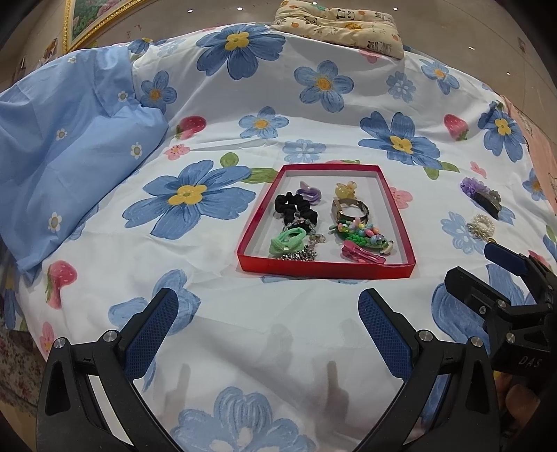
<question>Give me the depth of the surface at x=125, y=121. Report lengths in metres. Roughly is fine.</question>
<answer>About 0.50 m</answer>
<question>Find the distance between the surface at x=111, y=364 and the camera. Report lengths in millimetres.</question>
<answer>About 46 mm</answer>
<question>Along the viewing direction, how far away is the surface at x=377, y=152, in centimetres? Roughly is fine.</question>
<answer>About 49 cm</answer>
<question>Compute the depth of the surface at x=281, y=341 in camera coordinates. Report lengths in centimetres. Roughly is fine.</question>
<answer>About 14 cm</answer>
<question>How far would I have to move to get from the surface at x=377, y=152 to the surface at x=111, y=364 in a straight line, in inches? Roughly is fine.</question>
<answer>About 24 in</answer>
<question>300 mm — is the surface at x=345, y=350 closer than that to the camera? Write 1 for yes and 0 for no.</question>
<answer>1</answer>
